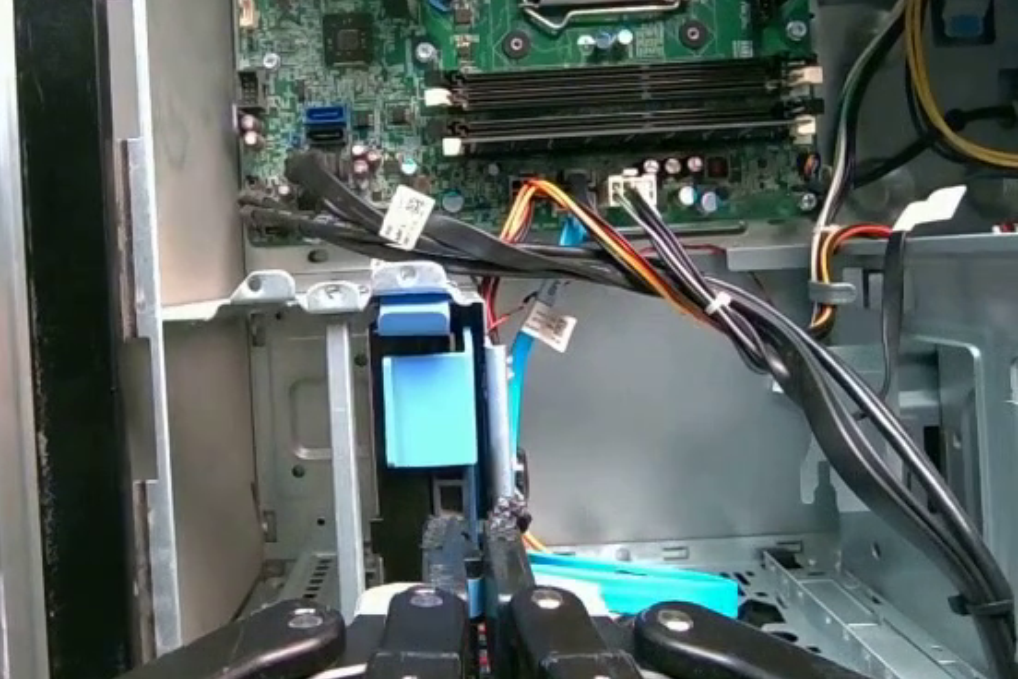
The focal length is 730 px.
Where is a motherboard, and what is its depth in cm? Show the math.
Position in the image: (487, 0)
Endpoints: (236, 22), (810, 22)
Span in pixels = 810 − 236 = 574 px
Actual span ≈ 24.3 cm
Distance from the camera = focal length × actual span / span in pixels = 730 × 24.3 / 574 = 30.9 cm
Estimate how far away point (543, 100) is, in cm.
29.9
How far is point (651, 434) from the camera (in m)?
0.327
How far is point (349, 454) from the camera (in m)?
0.173
